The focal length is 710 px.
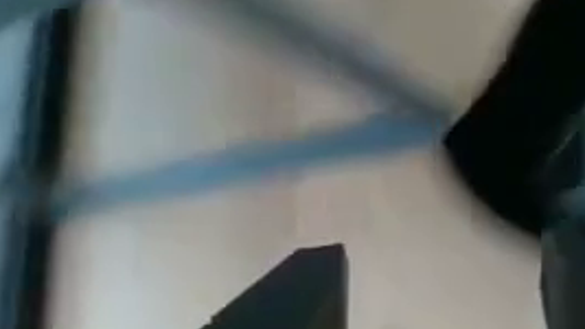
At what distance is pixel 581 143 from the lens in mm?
208

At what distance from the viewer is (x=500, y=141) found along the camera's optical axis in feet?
0.73

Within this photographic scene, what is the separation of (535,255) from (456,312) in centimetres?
3.2

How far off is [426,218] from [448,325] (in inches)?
1.44

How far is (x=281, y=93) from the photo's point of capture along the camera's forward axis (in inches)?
11.70

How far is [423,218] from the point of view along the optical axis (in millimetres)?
243

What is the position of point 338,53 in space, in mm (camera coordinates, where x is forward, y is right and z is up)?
(194, 13, 31)

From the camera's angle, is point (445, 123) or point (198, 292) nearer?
point (445, 123)

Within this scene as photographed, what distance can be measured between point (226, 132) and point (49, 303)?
0.13 metres

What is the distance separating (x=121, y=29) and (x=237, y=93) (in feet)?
0.32

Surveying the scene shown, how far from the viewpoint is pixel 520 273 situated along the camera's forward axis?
217 mm

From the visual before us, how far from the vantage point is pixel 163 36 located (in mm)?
354

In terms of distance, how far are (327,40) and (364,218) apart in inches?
3.46

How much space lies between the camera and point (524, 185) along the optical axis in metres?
0.22

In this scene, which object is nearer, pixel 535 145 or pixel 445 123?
pixel 535 145

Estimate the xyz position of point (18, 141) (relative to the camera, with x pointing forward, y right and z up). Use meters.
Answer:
(0.380, -0.138, 0.012)

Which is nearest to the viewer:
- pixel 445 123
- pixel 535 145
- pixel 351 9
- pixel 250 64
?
pixel 535 145

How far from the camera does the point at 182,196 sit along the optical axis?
32.3 cm

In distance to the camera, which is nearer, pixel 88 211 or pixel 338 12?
pixel 338 12

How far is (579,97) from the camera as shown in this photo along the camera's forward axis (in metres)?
0.21

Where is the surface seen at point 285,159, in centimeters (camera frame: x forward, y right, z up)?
(28.8, -0.2, 0.2)

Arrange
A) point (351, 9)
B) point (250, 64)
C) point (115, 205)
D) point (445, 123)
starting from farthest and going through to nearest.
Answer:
point (115, 205) > point (250, 64) > point (351, 9) > point (445, 123)

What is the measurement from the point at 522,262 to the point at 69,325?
0.743ft
